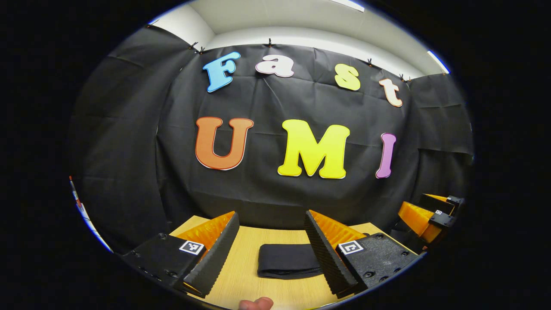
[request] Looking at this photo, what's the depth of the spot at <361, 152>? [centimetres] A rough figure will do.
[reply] 60 centimetres
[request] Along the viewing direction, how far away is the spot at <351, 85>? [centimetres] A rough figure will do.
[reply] 62 centimetres
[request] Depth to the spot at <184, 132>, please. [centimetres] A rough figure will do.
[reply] 59 centimetres
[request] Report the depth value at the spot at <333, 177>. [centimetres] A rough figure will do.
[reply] 60 centimetres
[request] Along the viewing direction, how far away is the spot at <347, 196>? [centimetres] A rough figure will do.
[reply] 60 centimetres
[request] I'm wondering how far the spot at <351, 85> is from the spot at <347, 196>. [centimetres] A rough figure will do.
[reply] 71 centimetres
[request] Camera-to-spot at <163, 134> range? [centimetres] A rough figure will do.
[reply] 55 centimetres
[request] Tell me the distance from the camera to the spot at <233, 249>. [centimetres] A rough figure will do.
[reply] 40 centimetres
